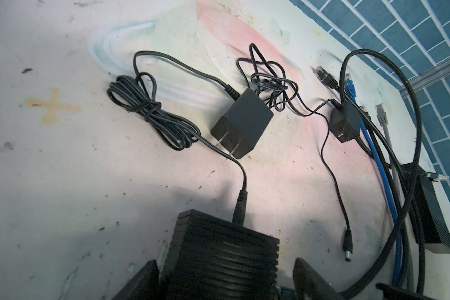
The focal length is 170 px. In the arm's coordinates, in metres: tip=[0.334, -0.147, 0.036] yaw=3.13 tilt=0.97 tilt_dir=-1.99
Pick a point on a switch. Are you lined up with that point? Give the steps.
Switch: at (219, 254)
Where the gripper would land if it went straight down: (223, 267)
Offset right in the picture ≈ -0.009 m
Offset up in the picture ≈ 0.006 m
Picture right, in the arm's axes = (cos(yaw), sin(yaw)) = (cos(3.13), sin(3.13)) = (-1.000, 0.012)
Picture up, in the arm's axes = (-sin(yaw), cos(yaw)) = (-0.012, -1.000)
Move = offset right × picture right + offset up × picture up = -0.009 × (-1.000, 0.012) + 0.006 × (-0.012, -1.000) = (0.009, -0.006) m
Target = tip + move = (0.334, -0.147) + (0.009, -0.006) = (0.343, -0.153) m
Distance to move = √(0.009² + (-0.006)²) = 0.011 m
Lined up (within 0.02 m)? 0.011 < 0.02, so yes
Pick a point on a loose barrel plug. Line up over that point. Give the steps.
Loose barrel plug: at (348, 245)
Where the gripper would land if it went straight down: (223, 267)
Offset right in the picture ≈ 0.164 m
Offset up in the picture ≈ 0.009 m
Picture right, in the arm's axes = (cos(yaw), sin(yaw)) = (cos(3.13), sin(3.13)) = (-1.000, 0.012)
Picture up, in the arm's axes = (-sin(yaw), cos(yaw)) = (-0.012, -1.000)
Move = offset right × picture right + offset up × picture up = 0.164 × (-1.000, 0.012) + 0.009 × (-0.012, -1.000) = (-0.164, -0.007) m
Target = tip + move = (0.334, -0.147) + (-0.164, -0.007) = (0.170, -0.154) m
Distance to move = √((-0.164)² + (-0.007)²) = 0.164 m
Already lined up (within 0.02 m)? 0.164 ≥ 0.02, so no
